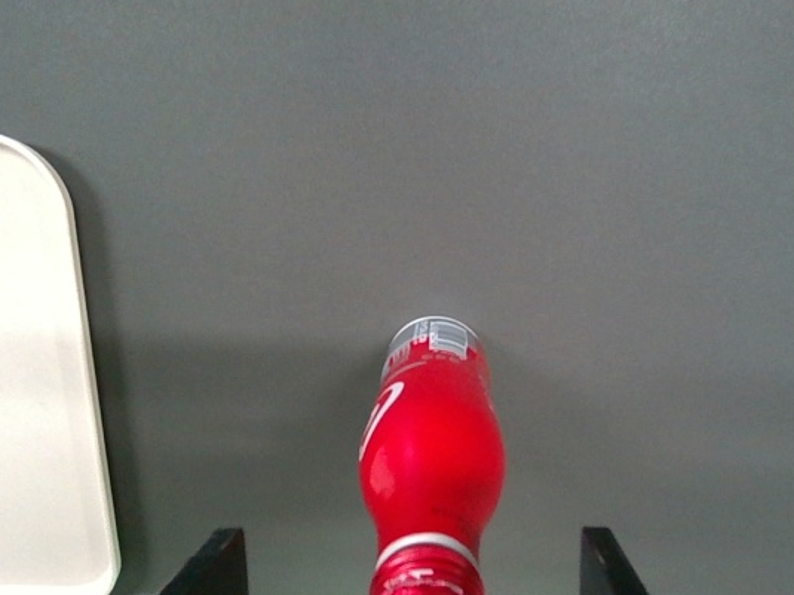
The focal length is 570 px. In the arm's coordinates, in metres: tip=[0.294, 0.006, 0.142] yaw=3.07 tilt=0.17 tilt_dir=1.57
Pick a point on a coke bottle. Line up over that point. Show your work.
Coke bottle: pixel (428, 490)
Going straight down, the gripper lands at: (407, 538)
Gap right in the image ≈ 0.006 m
Gap up in the image ≈ 0.009 m
Image right, in the arm's axes = (cos(yaw), sin(yaw)) = (cos(3.07), sin(3.07)) = (-0.997, 0.072)
Image up, in the arm's axes = (-sin(yaw), cos(yaw)) = (-0.072, -0.997)
Move = gap right · image right + gap up · image up = 0.006 · (-0.997, 0.072) + 0.009 · (-0.072, -0.997) = (-0.007, -0.009) m
New position = tip + move = (0.294, 0.006) + (-0.007, -0.009) = (0.287, -0.003) m
Distance to move = √((-0.007)² + (-0.009)²) = 0.011 m
Lined up already (within 0.02 m)? 0.011 < 0.02, so yes
